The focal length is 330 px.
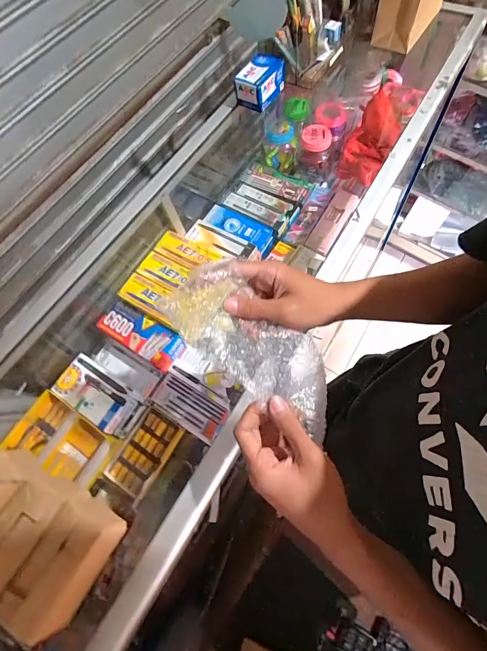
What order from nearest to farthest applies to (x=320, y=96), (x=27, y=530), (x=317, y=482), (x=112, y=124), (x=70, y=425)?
(x=317, y=482)
(x=27, y=530)
(x=70, y=425)
(x=320, y=96)
(x=112, y=124)

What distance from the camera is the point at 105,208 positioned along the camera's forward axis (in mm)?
920

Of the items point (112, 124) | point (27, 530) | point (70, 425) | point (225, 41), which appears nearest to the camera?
point (27, 530)

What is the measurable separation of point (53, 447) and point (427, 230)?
1.549 m

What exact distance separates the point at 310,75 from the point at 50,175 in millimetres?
610

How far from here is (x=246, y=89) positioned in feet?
1.870

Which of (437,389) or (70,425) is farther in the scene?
(70,425)

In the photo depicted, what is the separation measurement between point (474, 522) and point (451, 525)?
0.084 feet

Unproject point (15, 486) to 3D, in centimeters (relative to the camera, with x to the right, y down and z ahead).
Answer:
(-23.5, 16.3, 37.5)

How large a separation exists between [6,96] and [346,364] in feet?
4.350

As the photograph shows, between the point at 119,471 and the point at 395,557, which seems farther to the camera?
the point at 119,471

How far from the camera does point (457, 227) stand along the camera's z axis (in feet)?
4.450

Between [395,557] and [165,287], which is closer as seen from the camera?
[395,557]

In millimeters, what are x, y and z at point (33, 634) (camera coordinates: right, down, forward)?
(-188, 273, 338)

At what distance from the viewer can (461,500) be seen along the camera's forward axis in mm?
282

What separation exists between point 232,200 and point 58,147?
0.410 m

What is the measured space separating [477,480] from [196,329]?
0.879 ft

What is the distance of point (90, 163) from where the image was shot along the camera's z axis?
819 millimetres

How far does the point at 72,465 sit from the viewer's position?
1.966 feet

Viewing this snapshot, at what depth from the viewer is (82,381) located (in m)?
0.631

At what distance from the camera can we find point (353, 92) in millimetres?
709

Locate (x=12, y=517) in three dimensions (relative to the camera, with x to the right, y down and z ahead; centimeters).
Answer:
(-23.1, 18.9, 36.6)

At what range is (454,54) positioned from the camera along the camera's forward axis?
65.0cm
